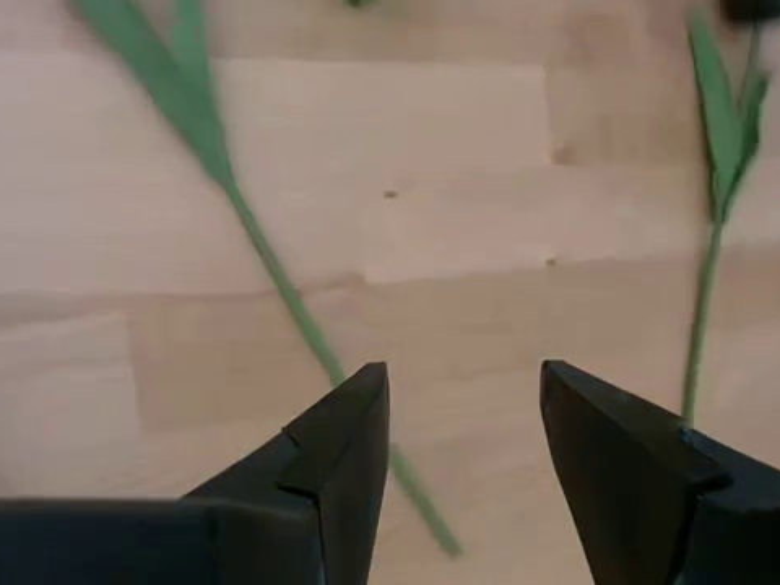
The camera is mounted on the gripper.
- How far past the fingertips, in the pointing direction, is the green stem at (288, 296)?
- roughly 0.104 meters
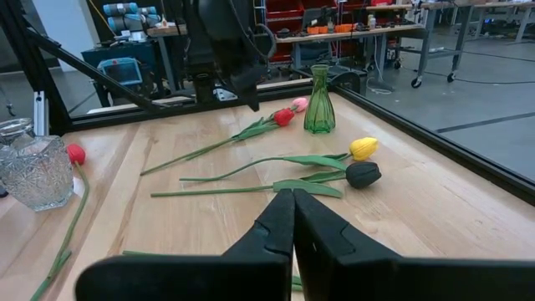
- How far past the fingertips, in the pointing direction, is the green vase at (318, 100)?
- roughly 0.431 meters
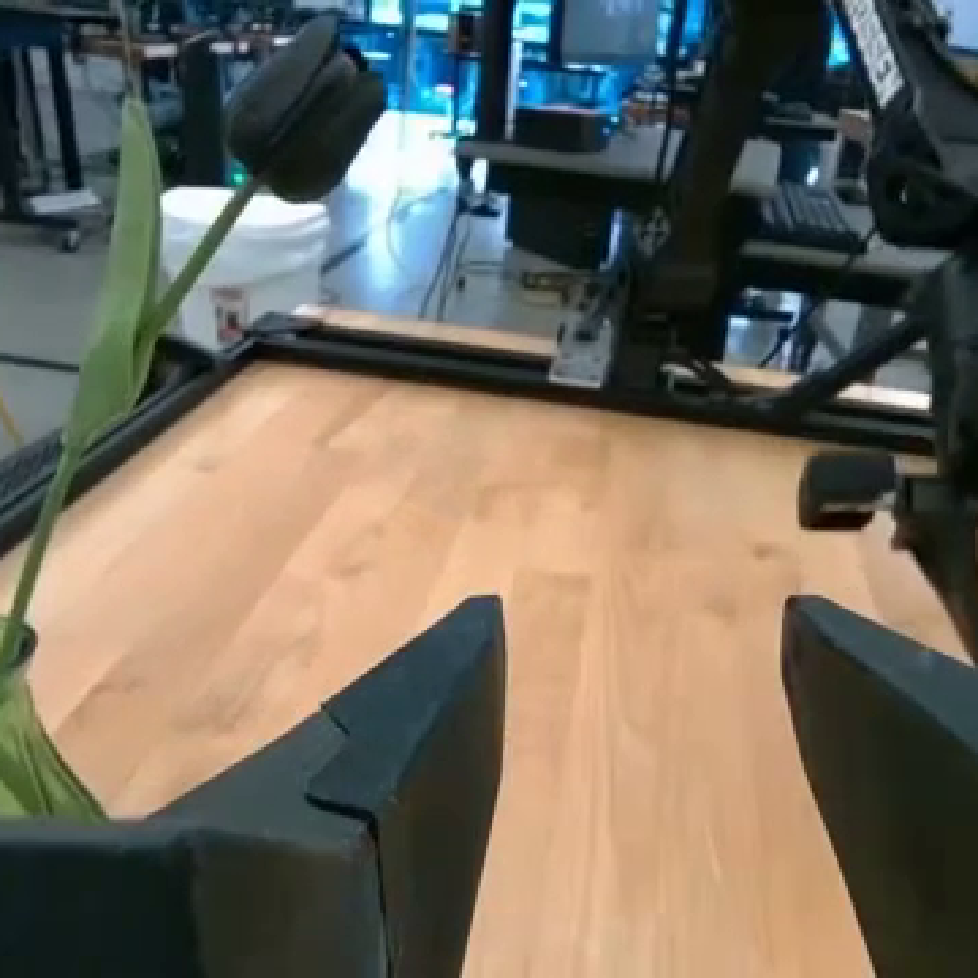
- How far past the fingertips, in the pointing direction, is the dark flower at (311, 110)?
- roughly 0.164 meters
